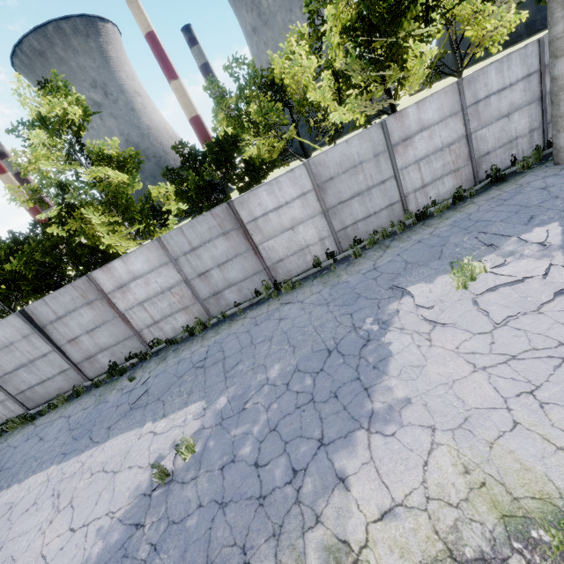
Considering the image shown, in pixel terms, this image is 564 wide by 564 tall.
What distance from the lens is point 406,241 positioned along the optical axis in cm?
968

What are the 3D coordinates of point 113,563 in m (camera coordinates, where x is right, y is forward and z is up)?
(-2.85, 4.76, -4.75)

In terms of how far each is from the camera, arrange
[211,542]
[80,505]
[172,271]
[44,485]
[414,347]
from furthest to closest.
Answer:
[172,271]
[44,485]
[80,505]
[414,347]
[211,542]

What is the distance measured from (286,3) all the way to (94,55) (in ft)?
140

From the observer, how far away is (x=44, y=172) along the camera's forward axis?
10555 millimetres

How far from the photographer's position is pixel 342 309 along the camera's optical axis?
797 centimetres

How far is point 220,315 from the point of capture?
435 inches

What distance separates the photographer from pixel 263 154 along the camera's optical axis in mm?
14898

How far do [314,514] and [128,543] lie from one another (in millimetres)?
3508

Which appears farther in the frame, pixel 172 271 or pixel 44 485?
pixel 172 271

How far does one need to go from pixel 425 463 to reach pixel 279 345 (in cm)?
447

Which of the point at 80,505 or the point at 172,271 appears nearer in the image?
the point at 80,505

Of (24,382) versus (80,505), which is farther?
(24,382)

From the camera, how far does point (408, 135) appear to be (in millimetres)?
9883

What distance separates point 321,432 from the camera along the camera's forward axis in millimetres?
5082

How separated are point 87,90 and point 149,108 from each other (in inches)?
486

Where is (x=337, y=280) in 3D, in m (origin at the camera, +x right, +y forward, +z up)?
(1.86, 9.52, 0.04)

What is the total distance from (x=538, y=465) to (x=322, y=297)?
615cm

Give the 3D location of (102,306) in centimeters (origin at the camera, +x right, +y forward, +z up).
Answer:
(-682, 1073, -92)

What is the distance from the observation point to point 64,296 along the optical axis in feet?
34.2

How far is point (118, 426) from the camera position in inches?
316

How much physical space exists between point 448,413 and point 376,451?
127cm

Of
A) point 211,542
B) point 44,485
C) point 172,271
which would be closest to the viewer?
point 211,542
